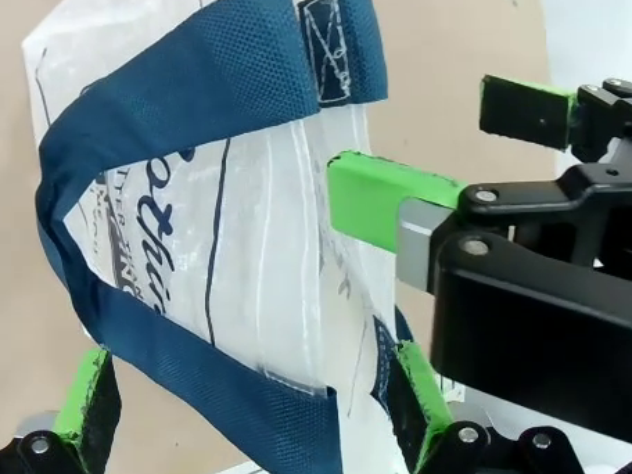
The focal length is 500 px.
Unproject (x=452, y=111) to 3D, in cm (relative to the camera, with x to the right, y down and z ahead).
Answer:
(15.5, -14.0, 54.0)

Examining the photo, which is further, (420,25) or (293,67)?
(420,25)

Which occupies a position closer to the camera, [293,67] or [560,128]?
[293,67]

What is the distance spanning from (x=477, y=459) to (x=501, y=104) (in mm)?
128

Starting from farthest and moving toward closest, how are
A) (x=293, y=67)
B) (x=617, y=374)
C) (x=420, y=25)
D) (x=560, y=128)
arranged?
(x=420, y=25) > (x=560, y=128) > (x=293, y=67) > (x=617, y=374)

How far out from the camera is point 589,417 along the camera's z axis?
0.081 m

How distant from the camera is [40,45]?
29.4cm

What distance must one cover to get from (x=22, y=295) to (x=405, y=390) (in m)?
0.329

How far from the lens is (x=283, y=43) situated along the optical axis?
11.7 cm

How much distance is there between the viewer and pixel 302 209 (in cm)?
13.7

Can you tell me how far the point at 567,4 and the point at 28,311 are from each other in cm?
87.3

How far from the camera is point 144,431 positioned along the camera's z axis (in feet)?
1.359

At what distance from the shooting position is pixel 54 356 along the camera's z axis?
0.361 meters

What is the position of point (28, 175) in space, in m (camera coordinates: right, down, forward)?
(-0.213, -0.046, 0.329)

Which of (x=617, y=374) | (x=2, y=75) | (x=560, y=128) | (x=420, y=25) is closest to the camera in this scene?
(x=617, y=374)

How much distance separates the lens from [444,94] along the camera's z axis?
1.736 feet

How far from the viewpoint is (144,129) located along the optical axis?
16.2 cm

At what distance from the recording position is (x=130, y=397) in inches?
15.82

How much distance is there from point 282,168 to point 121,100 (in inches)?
2.77

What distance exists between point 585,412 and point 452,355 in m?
0.029

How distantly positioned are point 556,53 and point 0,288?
0.806 meters

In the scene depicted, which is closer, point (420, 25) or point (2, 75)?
point (2, 75)

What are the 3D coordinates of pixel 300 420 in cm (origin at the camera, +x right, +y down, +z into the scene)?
(-0.4, 5.7, 14.8)
